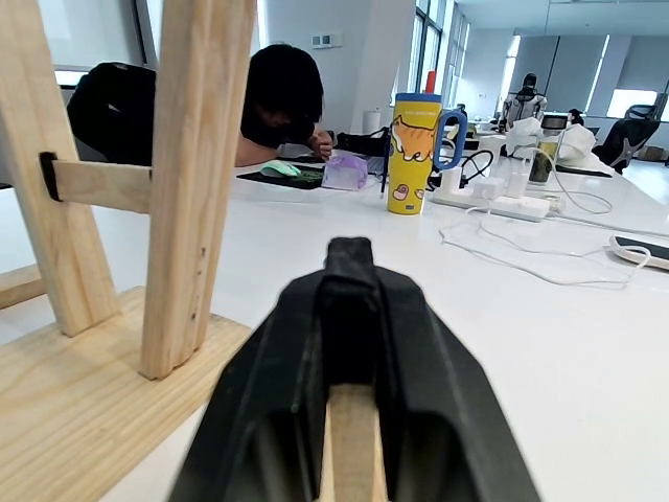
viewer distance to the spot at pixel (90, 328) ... 23.4 centimetres
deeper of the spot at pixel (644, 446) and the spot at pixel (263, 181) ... the spot at pixel (263, 181)
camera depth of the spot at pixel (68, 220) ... 21.0 centimetres
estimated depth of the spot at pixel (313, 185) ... 68.0 centimetres
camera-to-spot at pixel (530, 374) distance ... 21.6 centimetres
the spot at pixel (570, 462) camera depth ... 16.3 centimetres
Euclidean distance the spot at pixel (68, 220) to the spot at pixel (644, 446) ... 37.2 centimetres
